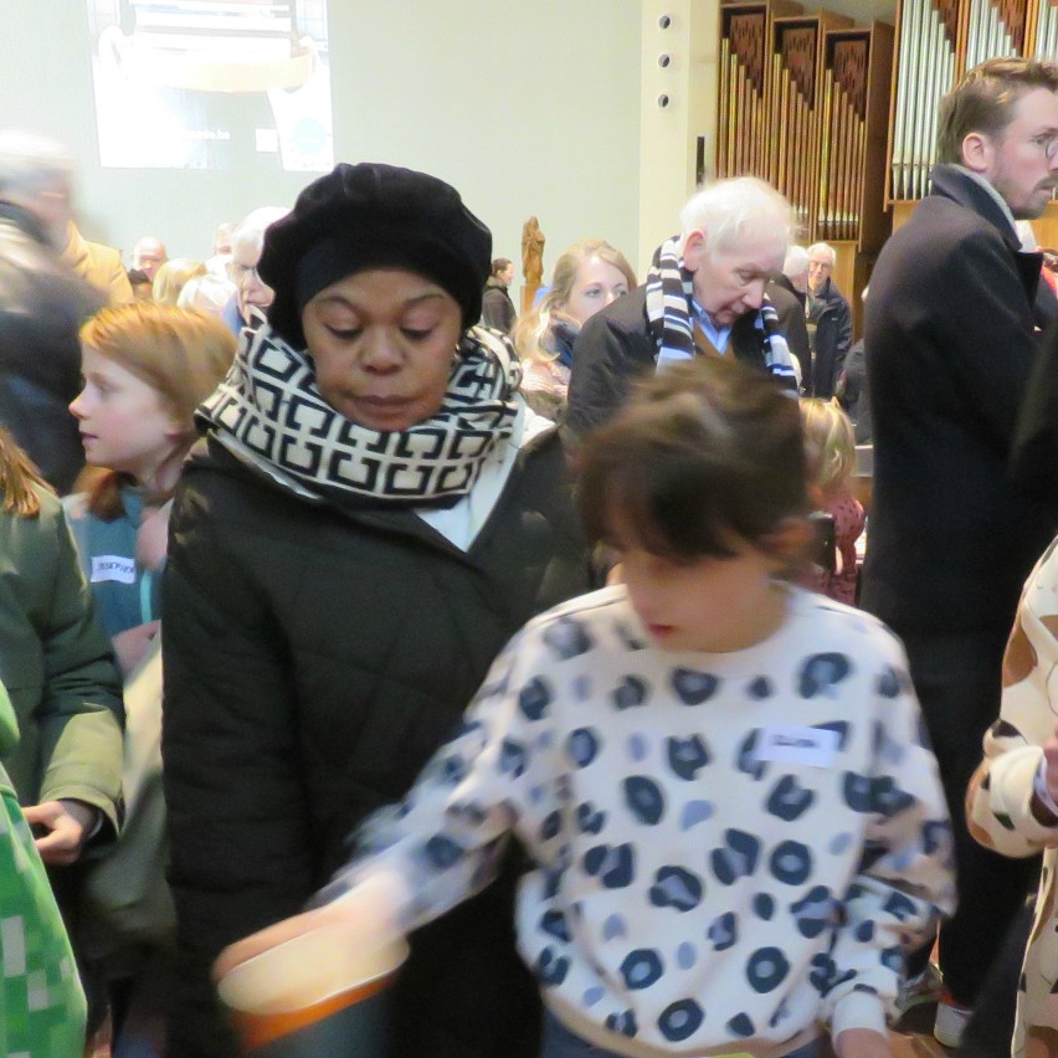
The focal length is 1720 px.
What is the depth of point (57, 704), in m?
2.196
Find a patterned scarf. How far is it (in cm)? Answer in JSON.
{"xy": [358, 450], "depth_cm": 169.3}
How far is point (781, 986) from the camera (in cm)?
150.5
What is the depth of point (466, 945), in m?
1.753
